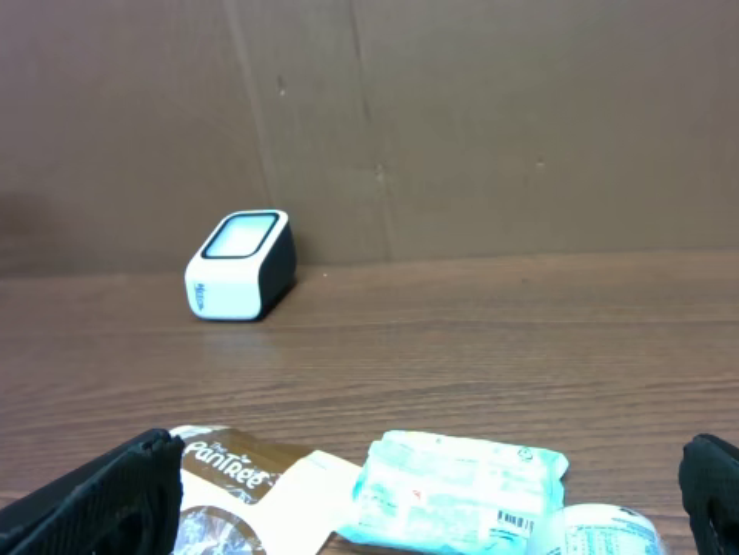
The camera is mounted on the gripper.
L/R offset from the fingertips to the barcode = 3cm right
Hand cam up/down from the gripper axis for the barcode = down
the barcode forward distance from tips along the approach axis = 12cm
